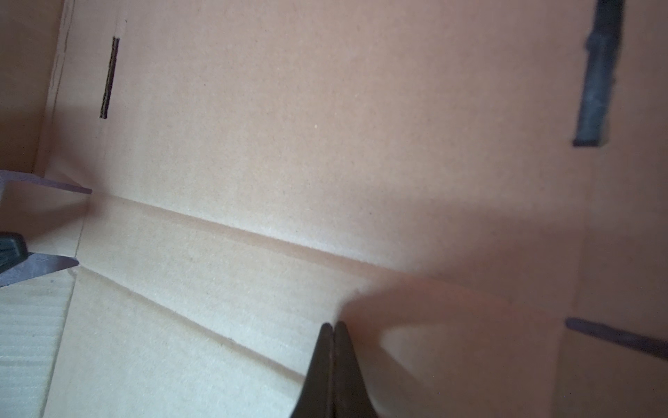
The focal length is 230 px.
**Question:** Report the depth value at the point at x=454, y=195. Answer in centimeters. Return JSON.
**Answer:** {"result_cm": 8.5}

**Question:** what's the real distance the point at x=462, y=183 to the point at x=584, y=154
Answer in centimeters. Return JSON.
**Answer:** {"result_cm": 3.5}

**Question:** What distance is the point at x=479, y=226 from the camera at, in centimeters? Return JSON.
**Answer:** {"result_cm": 8.2}

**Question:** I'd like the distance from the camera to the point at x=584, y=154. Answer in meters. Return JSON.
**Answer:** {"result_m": 0.074}

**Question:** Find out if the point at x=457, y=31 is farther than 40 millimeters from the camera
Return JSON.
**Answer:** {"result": true}

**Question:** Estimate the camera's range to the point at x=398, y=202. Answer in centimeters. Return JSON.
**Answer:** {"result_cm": 9.2}

